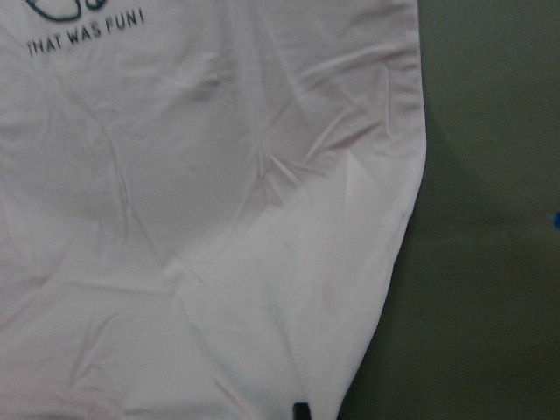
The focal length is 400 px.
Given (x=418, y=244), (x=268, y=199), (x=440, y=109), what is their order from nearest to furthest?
(x=440, y=109) → (x=418, y=244) → (x=268, y=199)

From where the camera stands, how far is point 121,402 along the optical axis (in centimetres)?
29.0

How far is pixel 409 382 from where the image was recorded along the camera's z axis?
0.297 m

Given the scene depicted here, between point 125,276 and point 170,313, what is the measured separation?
1.95 inches

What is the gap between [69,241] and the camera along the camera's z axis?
12.80 inches

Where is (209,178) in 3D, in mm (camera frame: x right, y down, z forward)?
(-53, -22, 298)

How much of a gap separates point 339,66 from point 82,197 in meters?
0.219

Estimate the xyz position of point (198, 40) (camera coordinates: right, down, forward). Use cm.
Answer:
(-5.7, -11.5, 27.7)

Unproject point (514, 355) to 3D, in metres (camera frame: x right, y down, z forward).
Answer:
(0.157, 0.099, 0.271)

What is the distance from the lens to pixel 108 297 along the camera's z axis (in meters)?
0.315

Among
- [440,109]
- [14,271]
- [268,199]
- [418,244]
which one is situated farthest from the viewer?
[14,271]

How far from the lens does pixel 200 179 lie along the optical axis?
0.298 m

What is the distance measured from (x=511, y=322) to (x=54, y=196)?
1.142 ft

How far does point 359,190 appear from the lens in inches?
10.63

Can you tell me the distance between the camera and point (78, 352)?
1.013 ft

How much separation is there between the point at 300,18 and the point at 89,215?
0.712 ft

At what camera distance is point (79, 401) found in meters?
0.300

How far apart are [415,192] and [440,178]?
18 millimetres

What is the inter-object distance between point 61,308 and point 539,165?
1.160ft

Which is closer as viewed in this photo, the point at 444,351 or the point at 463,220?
the point at 463,220

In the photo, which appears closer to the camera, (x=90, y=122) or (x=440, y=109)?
(x=440, y=109)

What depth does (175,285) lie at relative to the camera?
0.990ft

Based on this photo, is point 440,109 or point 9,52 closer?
point 440,109
